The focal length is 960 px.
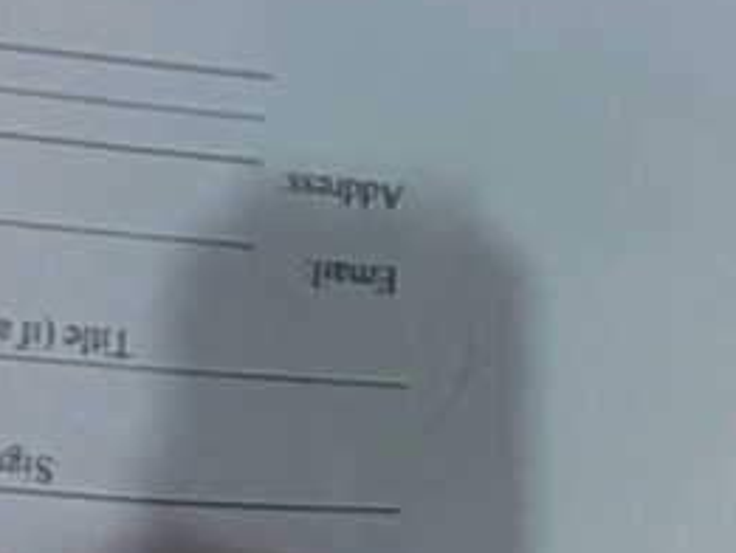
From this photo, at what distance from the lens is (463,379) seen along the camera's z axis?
9.8 centimetres

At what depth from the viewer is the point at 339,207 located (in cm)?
9.7

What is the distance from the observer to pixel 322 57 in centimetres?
9.8

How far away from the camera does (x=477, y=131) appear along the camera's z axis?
0.329 ft

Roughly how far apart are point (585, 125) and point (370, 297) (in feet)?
0.100

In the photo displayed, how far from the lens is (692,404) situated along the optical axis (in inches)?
3.99

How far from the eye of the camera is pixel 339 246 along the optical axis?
0.097m

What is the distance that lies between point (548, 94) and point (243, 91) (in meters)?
0.033

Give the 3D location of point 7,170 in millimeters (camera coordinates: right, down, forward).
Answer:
(-37, -10, 93)

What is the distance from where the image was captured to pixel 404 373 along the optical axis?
0.097 meters

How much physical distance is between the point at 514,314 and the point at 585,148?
2.0cm

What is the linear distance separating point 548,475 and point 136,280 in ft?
0.153

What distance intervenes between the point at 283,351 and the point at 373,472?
0.60 inches

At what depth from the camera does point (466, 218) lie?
0.099m

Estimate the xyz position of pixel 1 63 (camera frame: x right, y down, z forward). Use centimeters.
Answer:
(-3.8, -2.2, 9.3)

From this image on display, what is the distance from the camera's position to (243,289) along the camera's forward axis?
0.095 metres

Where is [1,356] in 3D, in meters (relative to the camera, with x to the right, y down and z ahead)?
(-0.037, 0.008, 0.091)
